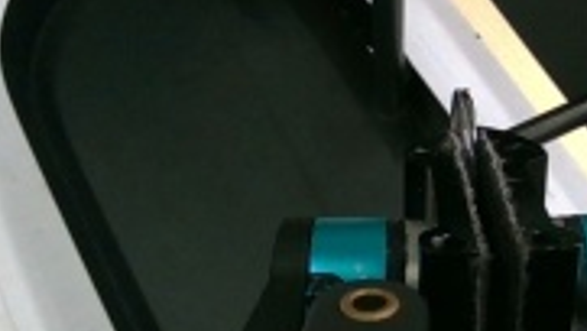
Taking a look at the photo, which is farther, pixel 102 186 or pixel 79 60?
pixel 79 60

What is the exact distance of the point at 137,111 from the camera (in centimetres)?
33.8

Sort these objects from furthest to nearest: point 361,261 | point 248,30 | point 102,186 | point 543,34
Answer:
point 248,30
point 102,186
point 543,34
point 361,261

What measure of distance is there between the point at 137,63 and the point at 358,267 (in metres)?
0.281

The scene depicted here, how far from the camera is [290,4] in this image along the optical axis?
1.163ft

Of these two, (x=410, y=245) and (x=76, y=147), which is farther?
(x=76, y=147)

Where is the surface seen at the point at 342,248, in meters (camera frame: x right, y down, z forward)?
(0.006, 0.010, 0.089)

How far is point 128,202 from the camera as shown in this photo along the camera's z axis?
0.320 metres

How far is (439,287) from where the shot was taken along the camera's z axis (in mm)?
80

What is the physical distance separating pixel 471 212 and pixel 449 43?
0.882 ft

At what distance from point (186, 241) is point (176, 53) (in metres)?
0.095

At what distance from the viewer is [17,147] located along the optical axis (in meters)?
0.336

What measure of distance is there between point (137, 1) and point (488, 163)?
298mm

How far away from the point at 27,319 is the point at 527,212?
0.262 metres

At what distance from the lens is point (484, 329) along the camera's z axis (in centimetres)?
8.2

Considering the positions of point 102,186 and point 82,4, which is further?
point 82,4

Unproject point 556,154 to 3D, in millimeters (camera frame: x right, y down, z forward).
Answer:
(122, -5, 314)

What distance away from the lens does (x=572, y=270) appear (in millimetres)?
76

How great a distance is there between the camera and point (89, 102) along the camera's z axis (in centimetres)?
34.2

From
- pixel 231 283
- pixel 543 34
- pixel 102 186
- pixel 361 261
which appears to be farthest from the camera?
pixel 102 186

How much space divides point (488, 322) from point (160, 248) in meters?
0.241

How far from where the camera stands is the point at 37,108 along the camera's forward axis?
0.339 m

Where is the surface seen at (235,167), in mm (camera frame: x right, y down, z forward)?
(-25, 1, 322)
